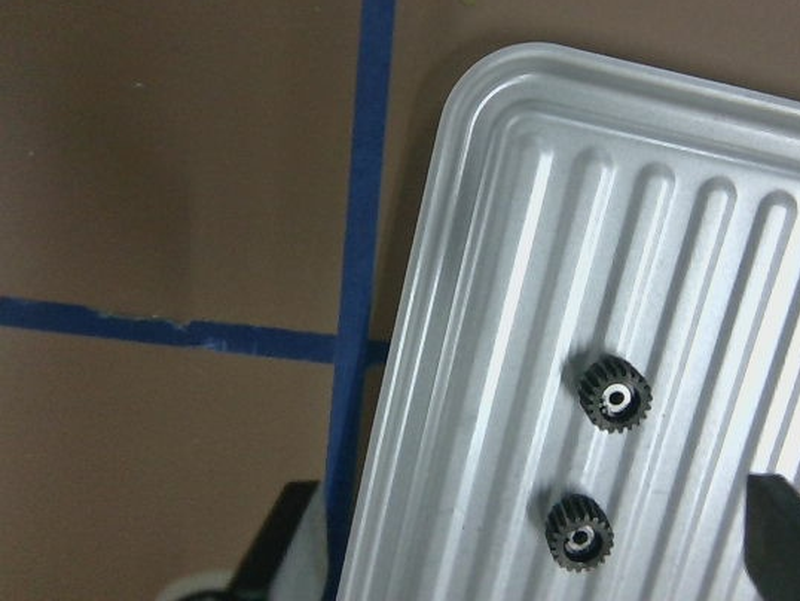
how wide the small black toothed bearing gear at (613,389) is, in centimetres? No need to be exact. Somewhere near 2 centimetres.
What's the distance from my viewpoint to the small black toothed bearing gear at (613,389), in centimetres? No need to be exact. Roughly 22 centimetres from the viewpoint.
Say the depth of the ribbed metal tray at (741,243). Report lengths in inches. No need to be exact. I'd estimate 9 inches.
